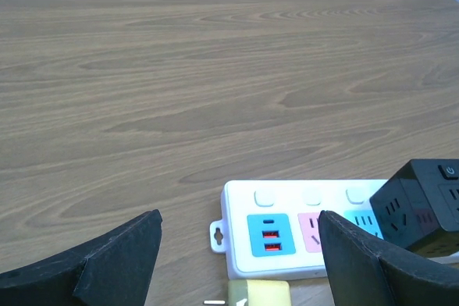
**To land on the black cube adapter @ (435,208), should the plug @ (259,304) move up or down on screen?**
Up.

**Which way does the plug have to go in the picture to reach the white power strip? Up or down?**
Up.

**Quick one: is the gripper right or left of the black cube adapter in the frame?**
Left.

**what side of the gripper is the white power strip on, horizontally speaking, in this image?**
Right.

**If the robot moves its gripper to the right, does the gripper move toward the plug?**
Yes.

